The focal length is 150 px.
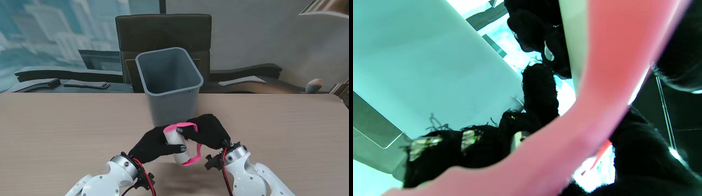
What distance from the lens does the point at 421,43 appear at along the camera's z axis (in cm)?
17.5

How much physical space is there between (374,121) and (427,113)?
312 millimetres

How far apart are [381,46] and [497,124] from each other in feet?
0.505

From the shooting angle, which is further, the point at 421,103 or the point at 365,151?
the point at 365,151

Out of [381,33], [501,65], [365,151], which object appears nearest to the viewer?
[381,33]

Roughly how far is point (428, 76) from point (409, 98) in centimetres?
3.2

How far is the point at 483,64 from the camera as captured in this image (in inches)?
8.30

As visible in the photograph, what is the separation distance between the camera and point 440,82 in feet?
0.596

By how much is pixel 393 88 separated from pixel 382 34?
0.190 ft

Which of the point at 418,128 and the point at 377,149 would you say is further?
the point at 377,149

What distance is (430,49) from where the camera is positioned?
0.587 feet

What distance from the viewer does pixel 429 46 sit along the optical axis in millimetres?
178

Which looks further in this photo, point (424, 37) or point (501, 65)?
point (501, 65)

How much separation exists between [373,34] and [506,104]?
0.164 m

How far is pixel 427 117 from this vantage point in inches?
6.89

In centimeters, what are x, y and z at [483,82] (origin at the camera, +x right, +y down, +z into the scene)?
(-5.5, -2.4, 20.7)

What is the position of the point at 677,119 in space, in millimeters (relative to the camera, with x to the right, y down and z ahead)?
(2348, 303, 2227)

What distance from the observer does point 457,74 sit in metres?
0.192

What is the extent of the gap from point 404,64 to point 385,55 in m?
0.019

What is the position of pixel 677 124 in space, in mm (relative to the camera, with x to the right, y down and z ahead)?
(2328, 365, 2199)

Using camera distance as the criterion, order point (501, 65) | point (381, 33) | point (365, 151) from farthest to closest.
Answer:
1. point (365, 151)
2. point (501, 65)
3. point (381, 33)

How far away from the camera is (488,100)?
8.13 inches

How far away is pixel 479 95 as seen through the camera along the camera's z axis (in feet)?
0.663
